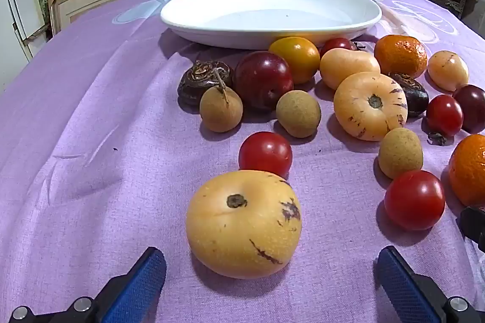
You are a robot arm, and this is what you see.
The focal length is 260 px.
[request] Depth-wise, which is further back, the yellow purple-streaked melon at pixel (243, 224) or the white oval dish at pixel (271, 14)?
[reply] The white oval dish
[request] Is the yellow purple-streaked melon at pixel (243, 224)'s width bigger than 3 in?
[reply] Nope
